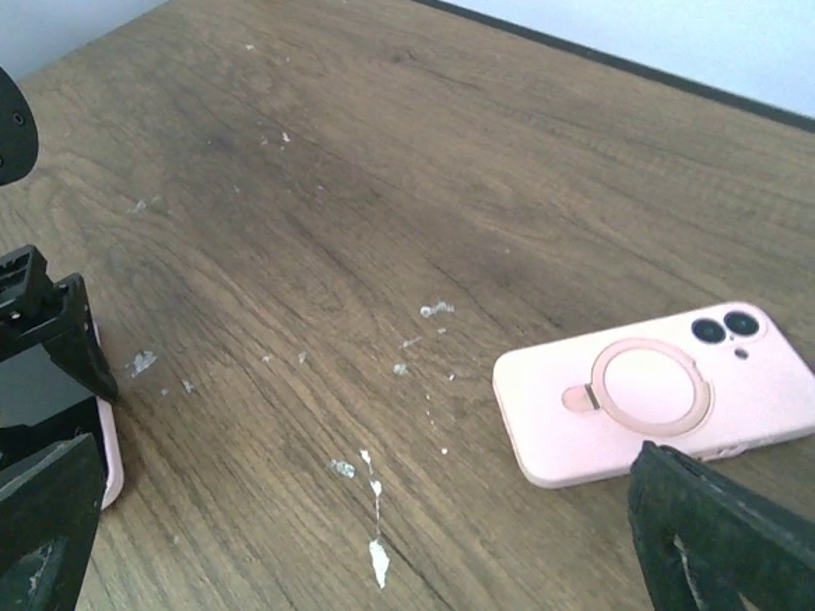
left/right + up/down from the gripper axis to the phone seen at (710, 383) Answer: 17.3 cm to the right and 9.3 cm down
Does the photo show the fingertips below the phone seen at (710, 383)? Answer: Yes
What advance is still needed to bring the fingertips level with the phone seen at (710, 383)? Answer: About 15.9 cm
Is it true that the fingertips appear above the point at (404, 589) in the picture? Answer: Yes
